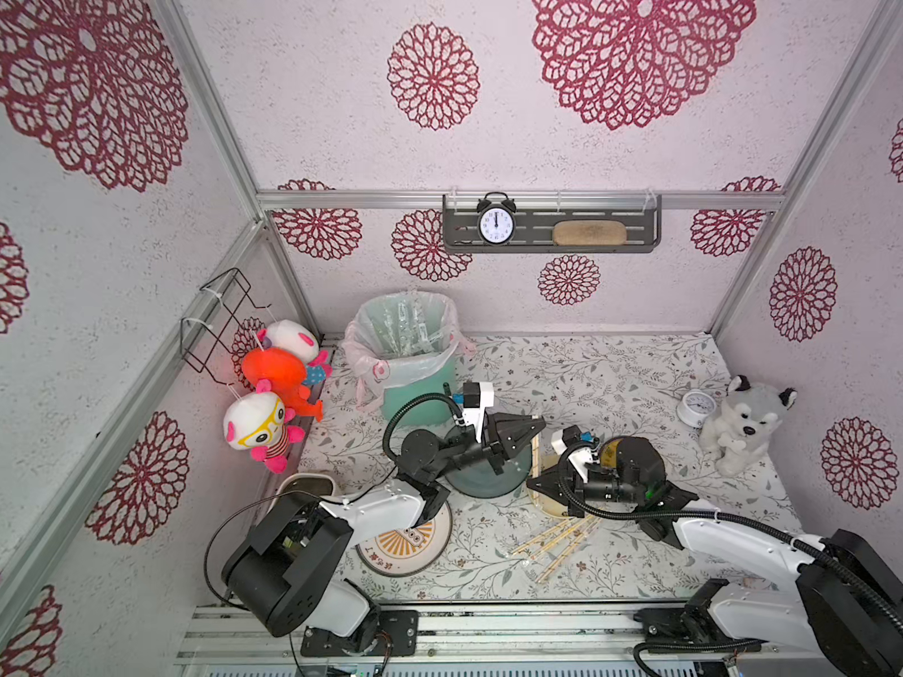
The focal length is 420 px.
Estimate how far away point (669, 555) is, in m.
0.85
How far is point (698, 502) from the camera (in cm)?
61.6
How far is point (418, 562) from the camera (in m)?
0.82
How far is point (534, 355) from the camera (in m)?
1.20
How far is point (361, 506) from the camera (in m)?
0.53
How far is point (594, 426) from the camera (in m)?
1.04
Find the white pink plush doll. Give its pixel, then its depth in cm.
(318, 363), 104.4 cm
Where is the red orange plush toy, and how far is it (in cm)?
(295, 393), 98.2 cm
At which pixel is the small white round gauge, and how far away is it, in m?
(695, 406), 1.031 m
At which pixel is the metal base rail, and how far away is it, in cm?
(690, 631), 68.0 cm
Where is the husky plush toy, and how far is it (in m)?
(740, 432), 0.856 m
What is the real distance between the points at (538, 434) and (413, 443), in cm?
20.1
